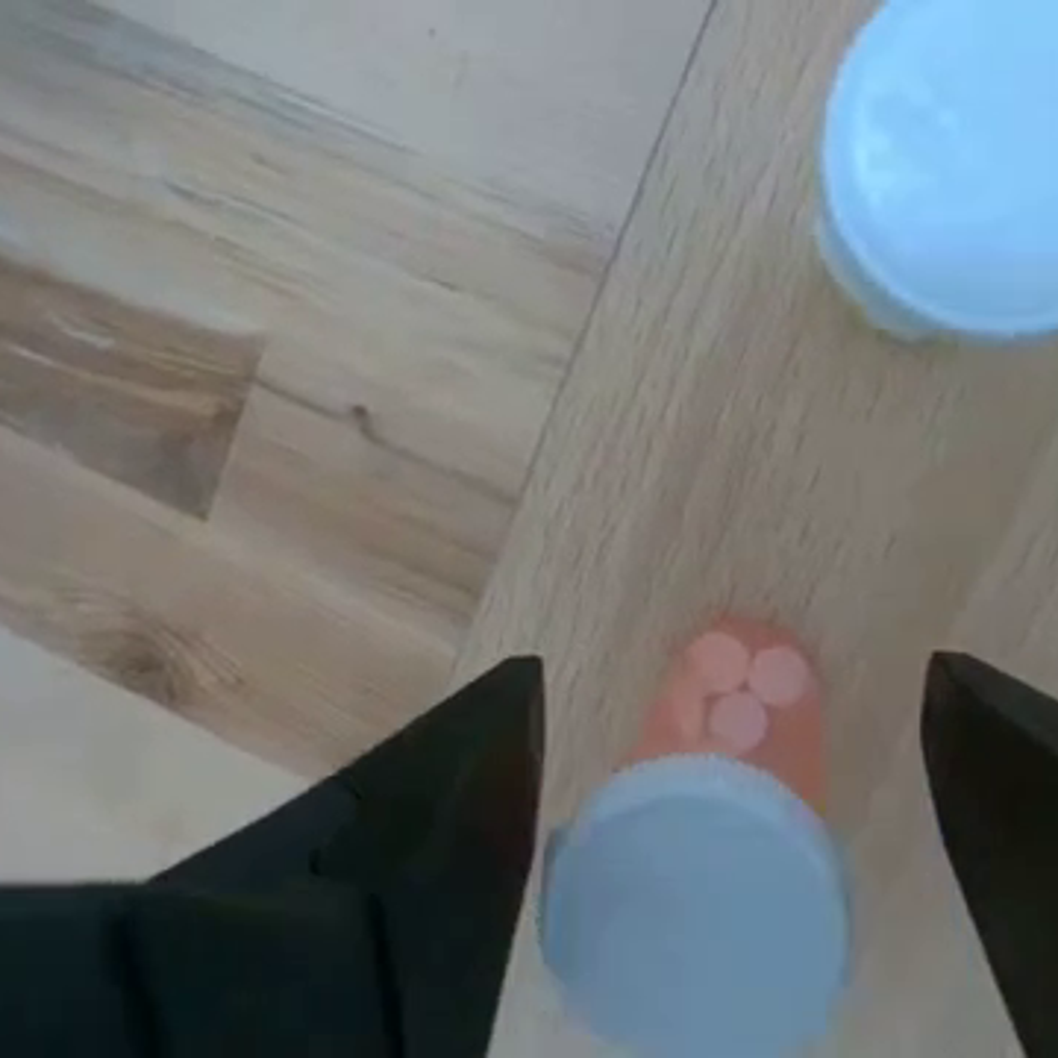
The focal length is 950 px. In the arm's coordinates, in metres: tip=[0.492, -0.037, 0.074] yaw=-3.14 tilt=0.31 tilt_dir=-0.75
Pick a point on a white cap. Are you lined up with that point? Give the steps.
White cap: pixel (692, 906)
Spot straight below the gripper: (738, 697)
Offset right in the picture ≈ 0.001 m
Offset up in the picture ≈ -0.007 m
Picture right, in the arm's axes = (cos(yaw), sin(yaw)) = (cos(-3.14), sin(-3.14)) = (-1.000, -0.002)
Picture up, in the arm's axes = (-sin(yaw), cos(yaw)) = (0.002, -1.000)
Move = offset right × picture right + offset up × picture up = 0.001 × (-1.000, -0.002) + (-0.007) × (0.002, -1.000) = (-0.001, 0.007) m
Target = tip + move = (0.492, -0.037) + (-0.001, 0.007) = (0.491, -0.030) m
Length of the move = √((-0.001)² + 0.007²) = 0.007 m
Lined up (within 0.02 m)? 0.007 < 0.02, so yes
